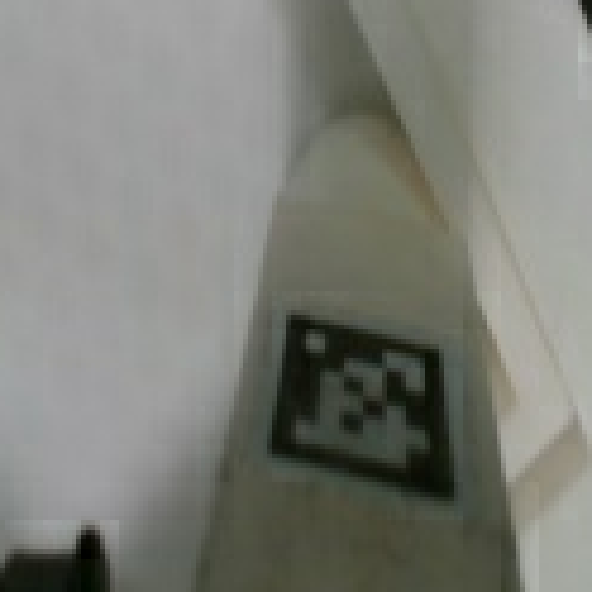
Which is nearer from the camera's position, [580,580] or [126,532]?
[580,580]

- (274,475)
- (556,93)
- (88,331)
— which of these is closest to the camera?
(274,475)

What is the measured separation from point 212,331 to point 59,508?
0.041 metres

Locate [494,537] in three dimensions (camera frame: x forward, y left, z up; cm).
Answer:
(7.7, -2.0, -1.4)

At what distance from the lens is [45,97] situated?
146mm

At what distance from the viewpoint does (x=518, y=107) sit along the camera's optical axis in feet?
0.361

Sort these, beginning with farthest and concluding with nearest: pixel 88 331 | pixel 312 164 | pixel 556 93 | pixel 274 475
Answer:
1. pixel 88 331
2. pixel 312 164
3. pixel 556 93
4. pixel 274 475

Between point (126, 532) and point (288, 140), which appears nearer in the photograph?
point (288, 140)

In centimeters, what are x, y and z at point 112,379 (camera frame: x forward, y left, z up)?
(15.8, 3.7, -0.9)

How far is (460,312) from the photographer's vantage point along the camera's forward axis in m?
0.103

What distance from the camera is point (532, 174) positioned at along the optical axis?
4.42 inches

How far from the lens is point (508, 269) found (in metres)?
0.116

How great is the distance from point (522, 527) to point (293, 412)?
6.0 cm

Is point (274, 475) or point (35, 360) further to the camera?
point (35, 360)

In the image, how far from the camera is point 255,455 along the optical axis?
81mm

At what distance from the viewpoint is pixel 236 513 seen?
77 mm

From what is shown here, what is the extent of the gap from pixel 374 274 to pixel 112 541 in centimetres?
8.6

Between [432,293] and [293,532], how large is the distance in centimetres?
3.6

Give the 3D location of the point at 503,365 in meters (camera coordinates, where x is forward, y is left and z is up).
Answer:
(0.120, -0.033, -0.006)

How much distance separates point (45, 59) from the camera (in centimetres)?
14.4

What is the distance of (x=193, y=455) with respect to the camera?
16.0cm

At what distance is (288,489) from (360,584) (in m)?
0.011

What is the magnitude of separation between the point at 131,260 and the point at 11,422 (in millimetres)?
34
